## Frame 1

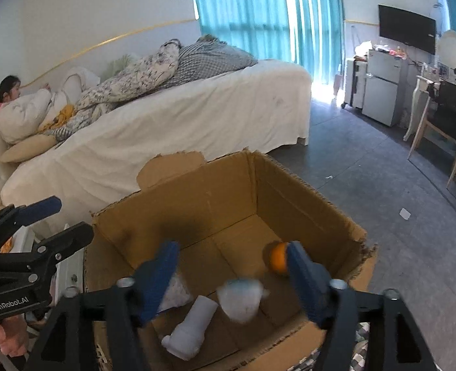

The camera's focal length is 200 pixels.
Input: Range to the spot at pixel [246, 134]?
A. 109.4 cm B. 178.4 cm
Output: A. 109.4 cm
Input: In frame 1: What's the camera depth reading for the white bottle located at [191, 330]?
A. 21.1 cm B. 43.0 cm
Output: A. 21.1 cm
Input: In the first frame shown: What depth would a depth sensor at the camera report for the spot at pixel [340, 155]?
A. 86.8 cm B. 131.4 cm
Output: B. 131.4 cm
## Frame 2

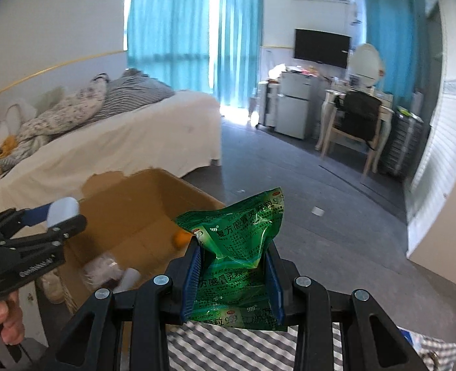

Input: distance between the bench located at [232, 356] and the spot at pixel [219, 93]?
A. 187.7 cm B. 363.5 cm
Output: B. 363.5 cm
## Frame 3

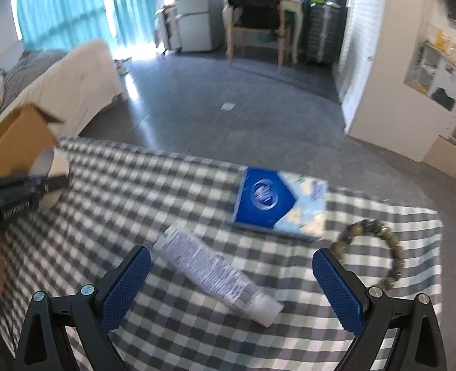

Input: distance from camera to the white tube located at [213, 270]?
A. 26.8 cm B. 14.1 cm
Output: B. 14.1 cm
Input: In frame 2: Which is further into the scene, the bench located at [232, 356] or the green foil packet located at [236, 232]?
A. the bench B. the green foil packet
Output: A. the bench
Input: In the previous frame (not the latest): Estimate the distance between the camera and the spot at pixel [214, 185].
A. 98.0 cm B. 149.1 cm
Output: B. 149.1 cm
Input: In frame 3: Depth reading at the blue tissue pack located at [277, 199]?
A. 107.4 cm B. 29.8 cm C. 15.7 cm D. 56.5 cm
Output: C. 15.7 cm
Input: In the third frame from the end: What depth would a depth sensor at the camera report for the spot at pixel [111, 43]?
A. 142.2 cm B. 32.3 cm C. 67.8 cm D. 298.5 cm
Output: A. 142.2 cm
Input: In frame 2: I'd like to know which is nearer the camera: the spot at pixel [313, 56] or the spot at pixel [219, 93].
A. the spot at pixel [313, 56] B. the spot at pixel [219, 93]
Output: A. the spot at pixel [313, 56]
